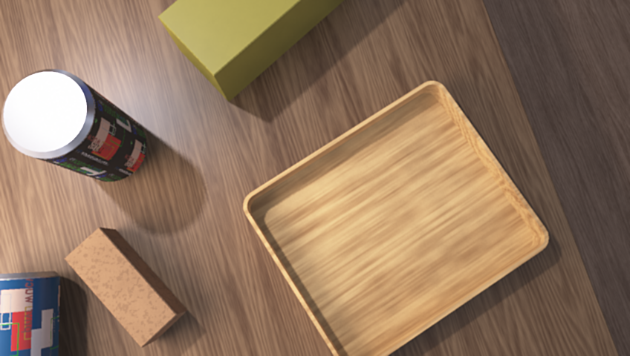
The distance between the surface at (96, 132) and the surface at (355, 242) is 0.234m.
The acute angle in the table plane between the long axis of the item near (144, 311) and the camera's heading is 43 degrees.
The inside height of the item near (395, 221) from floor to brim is 0.024m.
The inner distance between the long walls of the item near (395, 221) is 0.171m.
